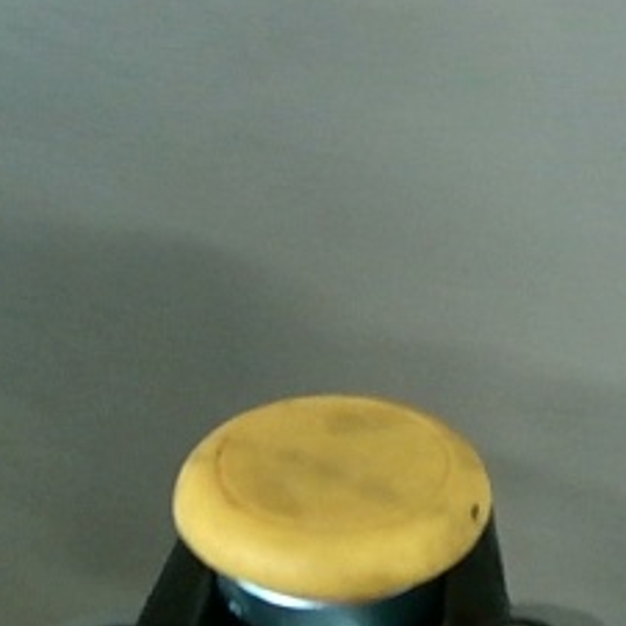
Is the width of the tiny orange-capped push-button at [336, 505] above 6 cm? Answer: no
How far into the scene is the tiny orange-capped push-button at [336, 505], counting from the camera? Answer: 0.124 m, roughly.
